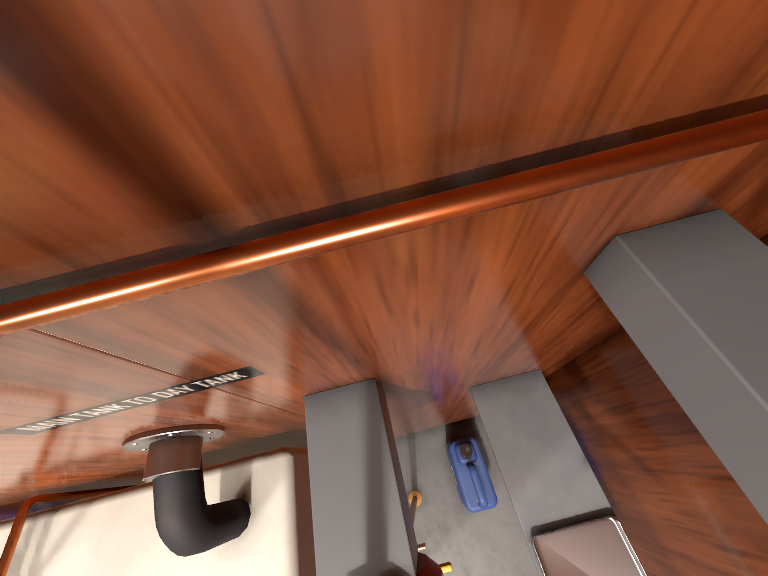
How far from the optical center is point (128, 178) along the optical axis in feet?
0.322

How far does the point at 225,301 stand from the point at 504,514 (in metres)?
1.510

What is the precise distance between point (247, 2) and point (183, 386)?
11.58 inches

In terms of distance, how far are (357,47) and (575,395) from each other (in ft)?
2.535

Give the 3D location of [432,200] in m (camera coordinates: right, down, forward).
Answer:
(0.019, -0.034, 0.110)

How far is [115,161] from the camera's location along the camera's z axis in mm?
93

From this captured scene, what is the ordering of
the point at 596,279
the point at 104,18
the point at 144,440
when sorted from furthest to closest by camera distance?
the point at 144,440 > the point at 596,279 > the point at 104,18

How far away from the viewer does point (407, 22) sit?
0.261 feet

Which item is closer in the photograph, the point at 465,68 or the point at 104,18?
the point at 104,18

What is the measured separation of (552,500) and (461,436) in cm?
90.7

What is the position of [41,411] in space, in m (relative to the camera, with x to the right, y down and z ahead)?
(-0.292, 0.105, 0.241)

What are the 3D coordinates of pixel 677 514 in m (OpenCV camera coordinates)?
(0.462, 0.357, 0.445)

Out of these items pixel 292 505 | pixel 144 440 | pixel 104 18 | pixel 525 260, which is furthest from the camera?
pixel 292 505

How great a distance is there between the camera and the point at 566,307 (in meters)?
0.316

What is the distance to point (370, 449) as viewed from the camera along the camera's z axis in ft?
1.111

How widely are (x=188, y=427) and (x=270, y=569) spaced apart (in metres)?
0.274

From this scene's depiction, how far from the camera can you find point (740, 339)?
0.521 ft

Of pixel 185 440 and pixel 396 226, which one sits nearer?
pixel 396 226

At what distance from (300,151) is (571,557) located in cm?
69.8

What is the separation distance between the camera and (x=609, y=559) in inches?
18.02

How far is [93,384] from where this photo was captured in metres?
0.221

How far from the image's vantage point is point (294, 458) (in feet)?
1.741

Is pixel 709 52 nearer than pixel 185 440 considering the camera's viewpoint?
Yes
